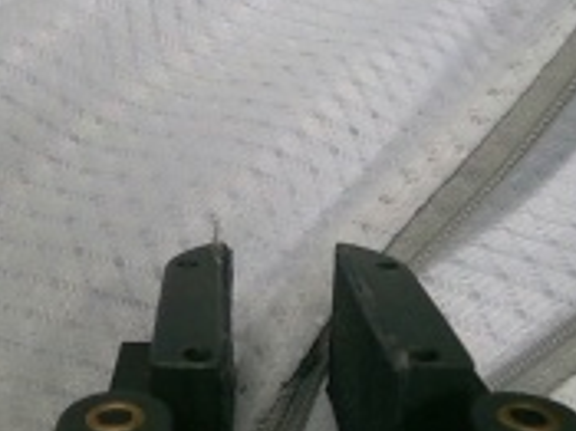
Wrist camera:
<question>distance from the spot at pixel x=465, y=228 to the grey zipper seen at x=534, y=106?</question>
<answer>3.5 cm</answer>
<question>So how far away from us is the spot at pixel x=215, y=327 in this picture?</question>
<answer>7.9 cm</answer>
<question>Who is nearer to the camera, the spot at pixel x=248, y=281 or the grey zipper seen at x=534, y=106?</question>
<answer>The spot at pixel x=248, y=281</answer>
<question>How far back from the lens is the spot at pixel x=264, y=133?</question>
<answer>14.0 cm</answer>
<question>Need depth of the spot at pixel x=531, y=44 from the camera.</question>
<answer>16.0 cm</answer>
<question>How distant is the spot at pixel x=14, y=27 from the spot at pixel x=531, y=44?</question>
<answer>10.9 cm</answer>
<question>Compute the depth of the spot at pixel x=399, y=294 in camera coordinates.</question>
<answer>8.7 cm</answer>
